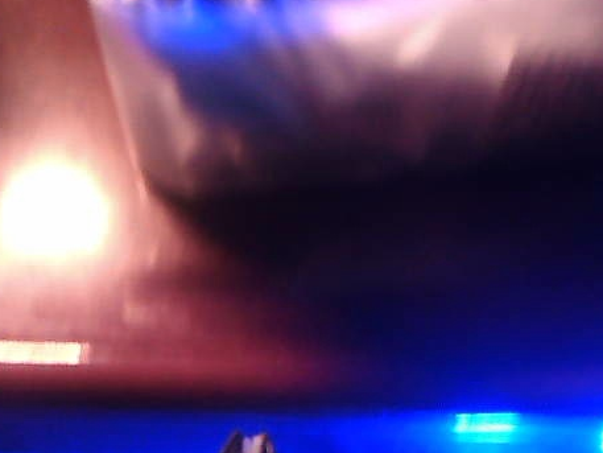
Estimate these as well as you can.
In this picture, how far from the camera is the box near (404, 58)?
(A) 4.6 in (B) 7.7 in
(B)

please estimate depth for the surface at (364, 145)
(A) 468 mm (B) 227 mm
(B)

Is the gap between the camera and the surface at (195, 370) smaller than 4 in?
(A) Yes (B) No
(B)

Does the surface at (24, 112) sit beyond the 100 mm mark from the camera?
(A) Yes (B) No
(A)

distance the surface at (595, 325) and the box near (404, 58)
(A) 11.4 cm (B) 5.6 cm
(A)

